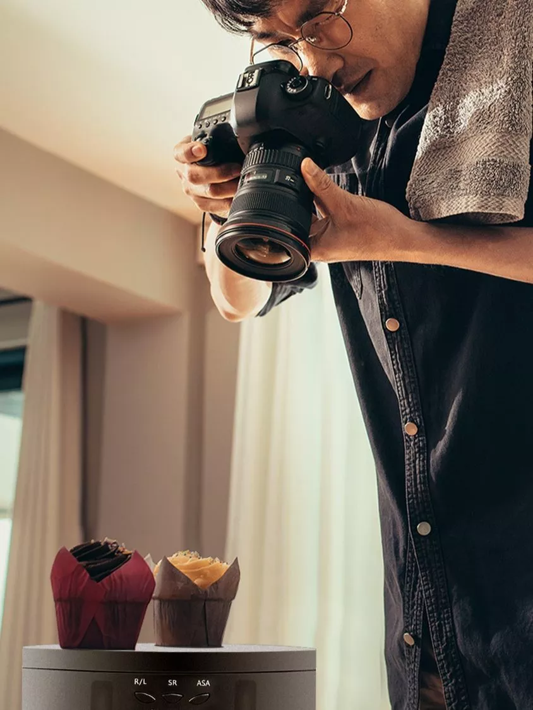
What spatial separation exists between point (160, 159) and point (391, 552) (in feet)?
6.46

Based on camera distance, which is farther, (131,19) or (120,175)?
(120,175)

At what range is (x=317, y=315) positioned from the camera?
2623 mm

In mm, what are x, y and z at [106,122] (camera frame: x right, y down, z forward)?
(-409, -595, 2426)

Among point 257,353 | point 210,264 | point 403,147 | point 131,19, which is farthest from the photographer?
point 257,353

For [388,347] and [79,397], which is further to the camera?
[79,397]

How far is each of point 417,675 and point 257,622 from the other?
1705mm

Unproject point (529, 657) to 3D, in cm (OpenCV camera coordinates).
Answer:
(20, 23, 71)

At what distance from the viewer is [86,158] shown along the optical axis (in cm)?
261

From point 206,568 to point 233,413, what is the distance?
187cm

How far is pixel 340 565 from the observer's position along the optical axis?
2.36 meters

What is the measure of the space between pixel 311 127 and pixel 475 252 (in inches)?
6.7

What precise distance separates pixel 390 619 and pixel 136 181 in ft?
6.83

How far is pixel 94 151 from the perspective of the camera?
257 cm

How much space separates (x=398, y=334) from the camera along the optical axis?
0.80m

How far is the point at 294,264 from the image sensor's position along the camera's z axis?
725mm

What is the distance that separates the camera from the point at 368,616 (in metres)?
2.28

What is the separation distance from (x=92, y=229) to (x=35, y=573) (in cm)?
104

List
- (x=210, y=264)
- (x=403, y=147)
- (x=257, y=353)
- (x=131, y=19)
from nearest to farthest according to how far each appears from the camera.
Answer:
(x=403, y=147), (x=210, y=264), (x=131, y=19), (x=257, y=353)

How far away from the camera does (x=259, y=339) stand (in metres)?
2.66

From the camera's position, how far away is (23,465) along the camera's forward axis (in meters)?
2.97

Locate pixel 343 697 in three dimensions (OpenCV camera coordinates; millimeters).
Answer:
(183, 812, 2254)

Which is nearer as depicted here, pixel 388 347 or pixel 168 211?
pixel 388 347
